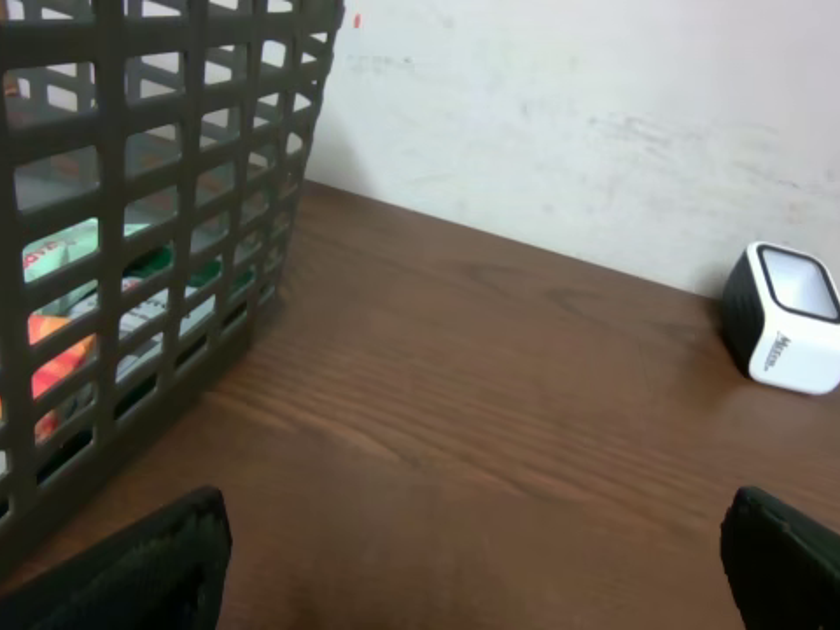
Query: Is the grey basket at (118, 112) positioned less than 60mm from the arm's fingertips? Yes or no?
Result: no
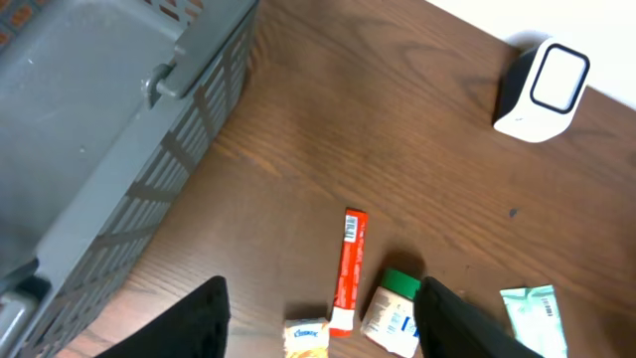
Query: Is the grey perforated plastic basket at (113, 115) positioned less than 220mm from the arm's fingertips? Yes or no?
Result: no
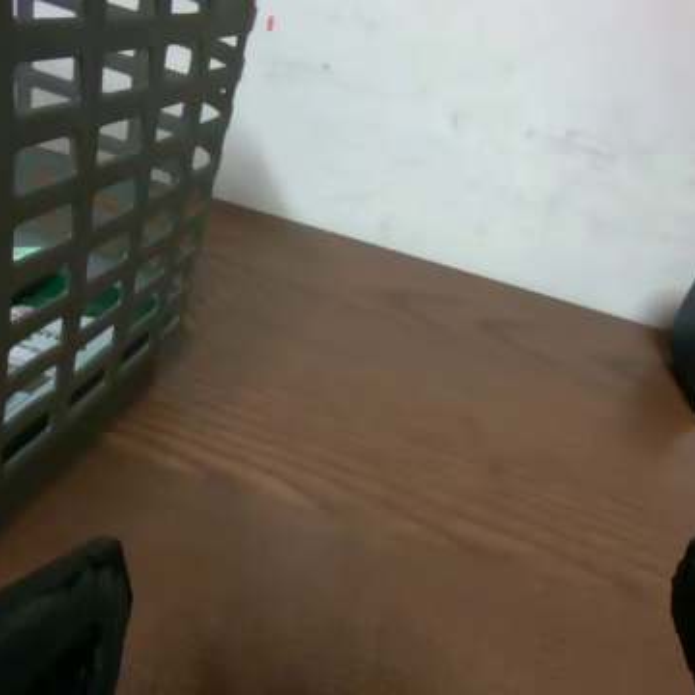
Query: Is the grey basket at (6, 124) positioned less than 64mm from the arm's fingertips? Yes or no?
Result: no
